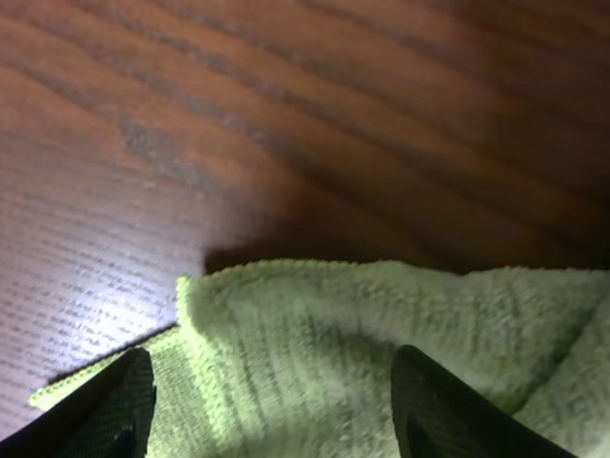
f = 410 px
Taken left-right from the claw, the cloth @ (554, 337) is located 8.0 cm to the right.
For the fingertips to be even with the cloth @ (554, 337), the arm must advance 2.0 cm.
